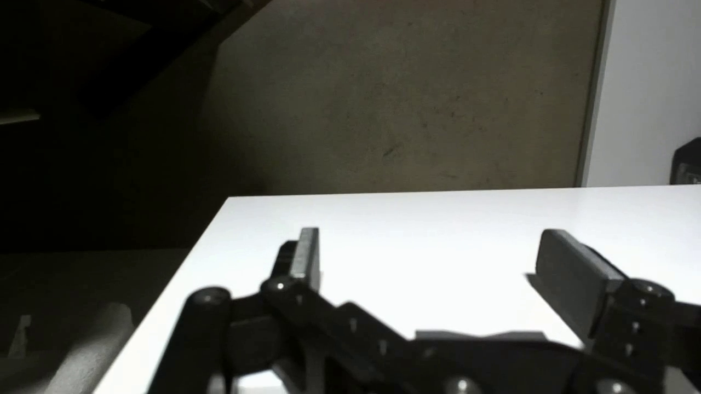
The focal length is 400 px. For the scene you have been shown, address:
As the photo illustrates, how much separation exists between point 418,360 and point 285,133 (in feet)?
2.850

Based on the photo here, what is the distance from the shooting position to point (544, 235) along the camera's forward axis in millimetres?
159

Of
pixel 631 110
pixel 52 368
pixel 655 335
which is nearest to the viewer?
pixel 655 335

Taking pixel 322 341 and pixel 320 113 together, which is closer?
pixel 322 341

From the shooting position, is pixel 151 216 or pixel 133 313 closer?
pixel 133 313

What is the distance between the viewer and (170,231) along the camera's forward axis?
3.184ft

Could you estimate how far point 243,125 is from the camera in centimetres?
91.0

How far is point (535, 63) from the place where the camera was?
2.680 feet

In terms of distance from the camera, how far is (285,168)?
937mm

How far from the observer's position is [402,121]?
0.882m

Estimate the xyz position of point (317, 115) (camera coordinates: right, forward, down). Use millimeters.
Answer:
(-76, 899, -186)

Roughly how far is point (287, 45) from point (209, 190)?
37.7cm

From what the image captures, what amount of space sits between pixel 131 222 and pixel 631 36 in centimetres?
111.7

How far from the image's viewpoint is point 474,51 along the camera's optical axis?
0.823 m

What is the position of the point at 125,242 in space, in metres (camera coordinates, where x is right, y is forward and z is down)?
(-0.547, 0.970, 0.108)

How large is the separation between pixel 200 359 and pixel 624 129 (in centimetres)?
90.4

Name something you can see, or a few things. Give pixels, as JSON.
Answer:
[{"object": "bright white drawer panel", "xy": [417, 219]}]

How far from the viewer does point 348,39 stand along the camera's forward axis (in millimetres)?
850
